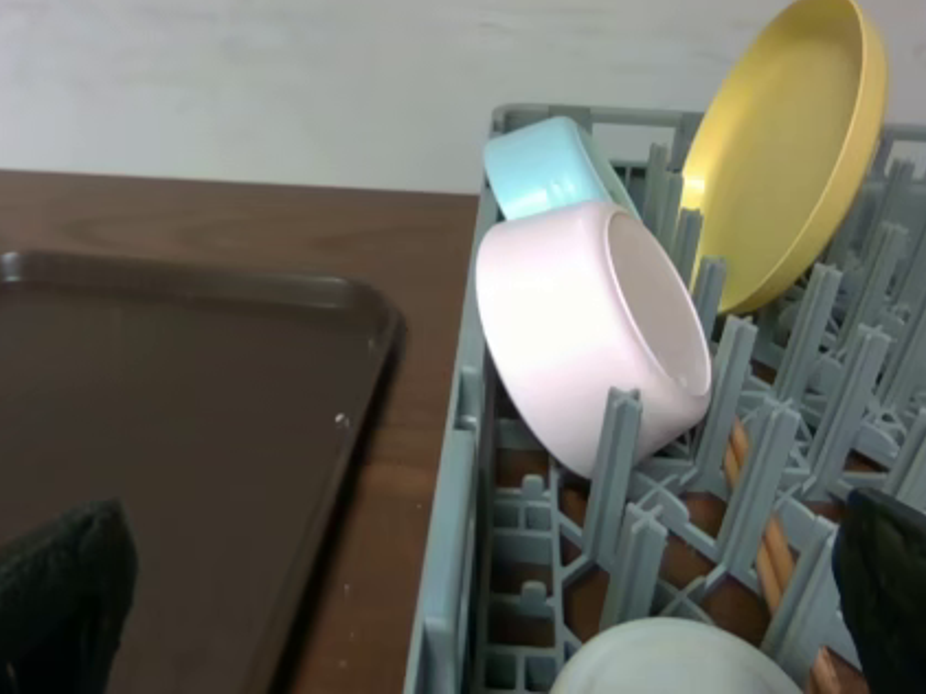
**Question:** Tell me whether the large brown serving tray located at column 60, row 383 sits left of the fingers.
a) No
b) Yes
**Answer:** b

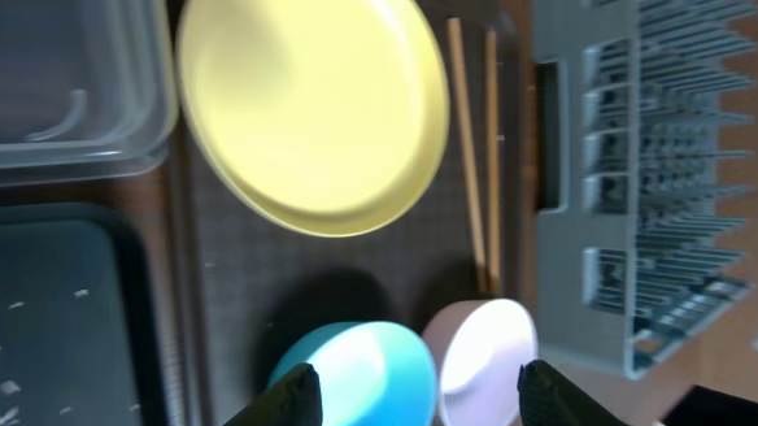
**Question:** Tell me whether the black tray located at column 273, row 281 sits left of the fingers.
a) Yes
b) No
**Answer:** a

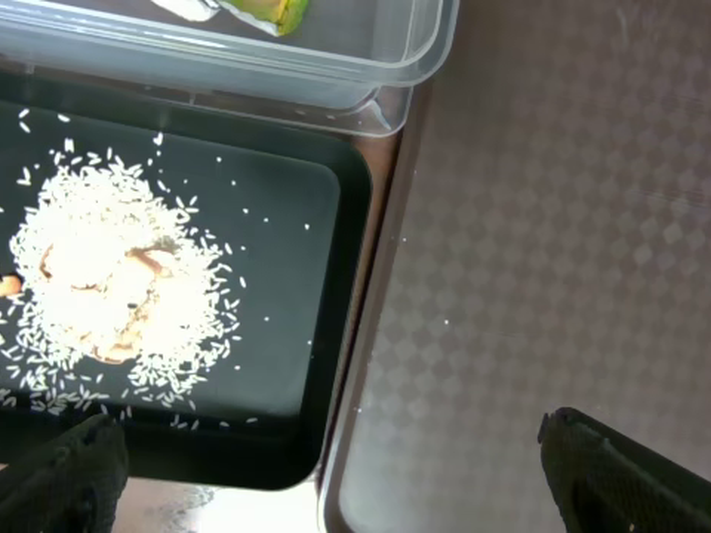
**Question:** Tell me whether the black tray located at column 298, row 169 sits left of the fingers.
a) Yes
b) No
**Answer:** a

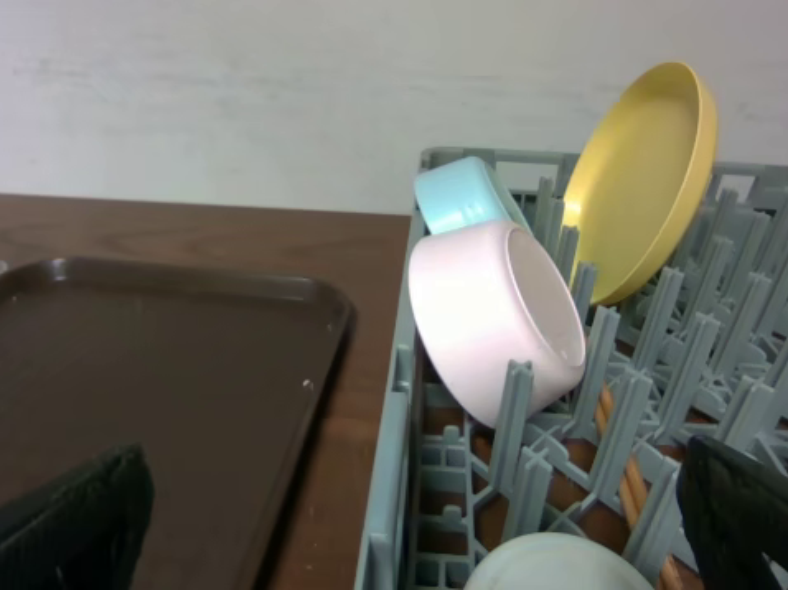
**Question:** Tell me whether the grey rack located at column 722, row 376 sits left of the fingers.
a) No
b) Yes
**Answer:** a

